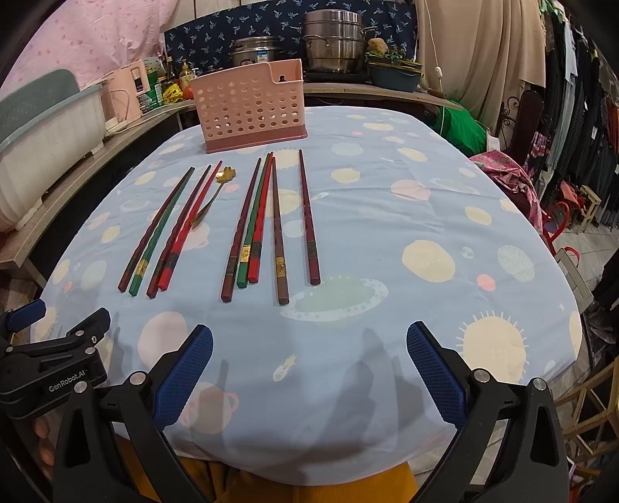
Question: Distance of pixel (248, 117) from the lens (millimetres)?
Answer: Looks like 335 millimetres.

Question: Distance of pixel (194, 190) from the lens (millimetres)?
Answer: Looks like 274 millimetres.

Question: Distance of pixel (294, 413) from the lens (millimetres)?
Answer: Looks like 114 millimetres.

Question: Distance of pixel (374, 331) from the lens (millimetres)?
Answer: Looks like 146 millimetres.

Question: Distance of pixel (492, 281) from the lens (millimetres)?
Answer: Looks like 163 millimetres.

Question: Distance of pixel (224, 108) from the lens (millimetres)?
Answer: Looks like 318 millimetres.

